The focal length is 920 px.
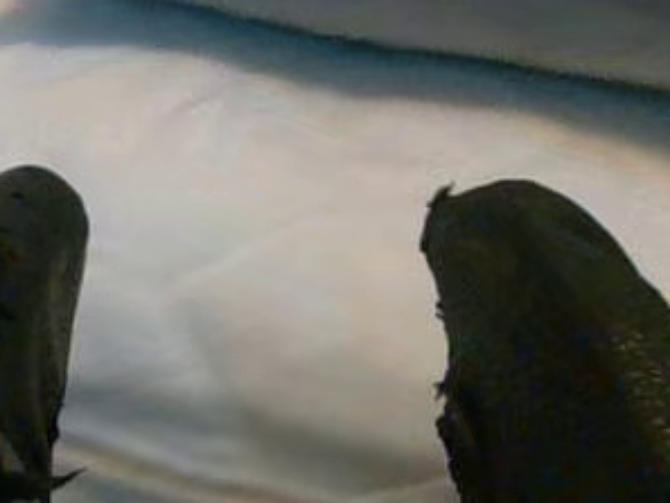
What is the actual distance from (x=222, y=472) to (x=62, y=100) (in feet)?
0.517

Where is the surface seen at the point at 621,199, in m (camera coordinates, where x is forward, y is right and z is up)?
(0.365, 0.107, 0.020)

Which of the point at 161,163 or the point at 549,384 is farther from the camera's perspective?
the point at 161,163

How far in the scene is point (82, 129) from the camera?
35.1 centimetres

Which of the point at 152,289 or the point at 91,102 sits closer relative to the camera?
the point at 152,289

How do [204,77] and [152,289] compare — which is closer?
[152,289]

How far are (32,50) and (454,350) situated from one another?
1.068 ft

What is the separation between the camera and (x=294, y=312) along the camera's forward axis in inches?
12.79

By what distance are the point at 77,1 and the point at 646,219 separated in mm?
256

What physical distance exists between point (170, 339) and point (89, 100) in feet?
0.359

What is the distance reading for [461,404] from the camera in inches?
3.75

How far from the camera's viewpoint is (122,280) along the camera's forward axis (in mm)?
322

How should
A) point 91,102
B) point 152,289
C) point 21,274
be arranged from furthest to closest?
point 91,102
point 152,289
point 21,274

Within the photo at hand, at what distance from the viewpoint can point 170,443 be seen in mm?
324

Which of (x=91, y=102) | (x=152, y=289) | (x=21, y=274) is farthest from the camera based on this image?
(x=91, y=102)

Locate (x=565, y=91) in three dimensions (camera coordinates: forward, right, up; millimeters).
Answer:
(398, 96, 68)

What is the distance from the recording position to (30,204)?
0.290ft

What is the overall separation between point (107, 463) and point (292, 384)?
7.4 centimetres

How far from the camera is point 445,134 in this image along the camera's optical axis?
37.4 centimetres

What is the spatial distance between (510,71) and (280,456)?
0.631ft

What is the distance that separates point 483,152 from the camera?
371 mm

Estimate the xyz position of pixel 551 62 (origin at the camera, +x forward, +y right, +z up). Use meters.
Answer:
(0.373, 0.085, 0.075)

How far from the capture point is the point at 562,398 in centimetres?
7.7
